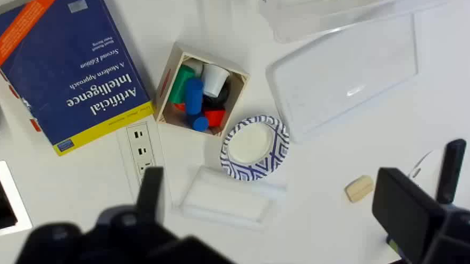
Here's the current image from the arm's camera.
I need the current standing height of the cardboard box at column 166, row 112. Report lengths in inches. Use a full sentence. The cardboard box at column 166, row 112 rises 2.5 in from the work surface.
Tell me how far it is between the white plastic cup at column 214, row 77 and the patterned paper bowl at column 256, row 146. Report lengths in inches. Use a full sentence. The Euclidean distance from the white plastic cup at column 214, row 77 to the patterned paper bowl at column 256, row 146 measures 9.2 in.
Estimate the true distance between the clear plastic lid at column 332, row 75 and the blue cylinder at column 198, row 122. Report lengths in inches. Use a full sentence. From the clear plastic lid at column 332, row 75 to the blue cylinder at column 198, row 122 it is 12.2 in.
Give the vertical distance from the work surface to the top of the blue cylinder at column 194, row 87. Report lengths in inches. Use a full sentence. Measured up from the work surface, the highest point of the blue cylinder at column 194, row 87 is at 3.7 in.
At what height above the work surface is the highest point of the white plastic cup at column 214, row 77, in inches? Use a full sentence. The top of the white plastic cup at column 214, row 77 is 3.1 in above the work surface.
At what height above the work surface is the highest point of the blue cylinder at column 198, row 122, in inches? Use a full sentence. The top of the blue cylinder at column 198, row 122 is 2.6 in above the work surface.
